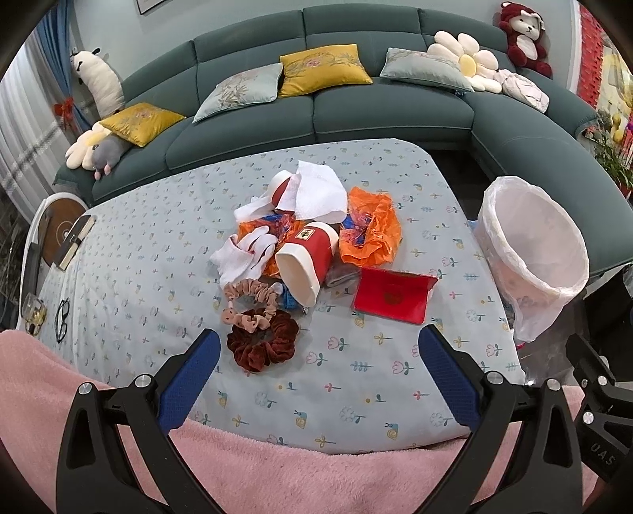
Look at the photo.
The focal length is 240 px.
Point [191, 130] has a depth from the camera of 93 centimetres.
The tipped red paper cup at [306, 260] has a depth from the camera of 25 centimetres.
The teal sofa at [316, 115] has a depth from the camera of 84 centimetres.
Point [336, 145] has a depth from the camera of 53 centimetres.
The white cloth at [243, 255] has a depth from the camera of 33 centimetres.
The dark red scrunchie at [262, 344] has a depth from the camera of 26 centimetres.
